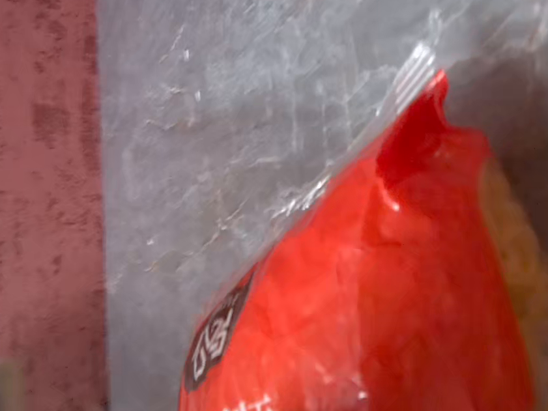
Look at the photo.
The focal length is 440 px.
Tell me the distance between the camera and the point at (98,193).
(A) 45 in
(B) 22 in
(B) 22 in
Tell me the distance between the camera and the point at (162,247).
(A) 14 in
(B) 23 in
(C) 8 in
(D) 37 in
(A) 14 in
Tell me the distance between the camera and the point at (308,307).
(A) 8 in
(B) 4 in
(B) 4 in
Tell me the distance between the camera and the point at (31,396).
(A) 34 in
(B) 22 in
(B) 22 in
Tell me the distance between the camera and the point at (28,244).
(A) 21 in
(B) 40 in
(A) 21 in
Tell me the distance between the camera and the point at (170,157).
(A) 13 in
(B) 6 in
(A) 13 in
